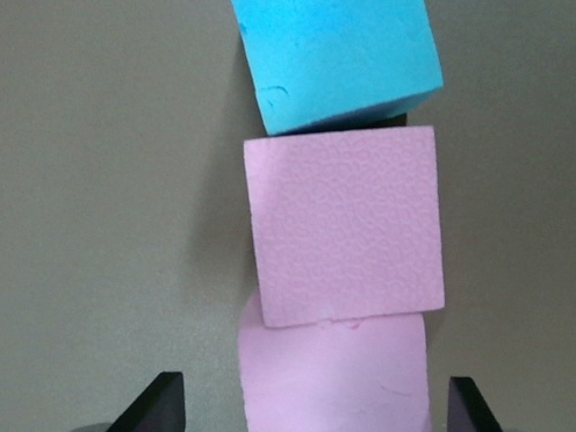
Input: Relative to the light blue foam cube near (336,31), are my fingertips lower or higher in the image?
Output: lower
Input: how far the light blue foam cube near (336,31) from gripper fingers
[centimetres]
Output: 12.6 centimetres
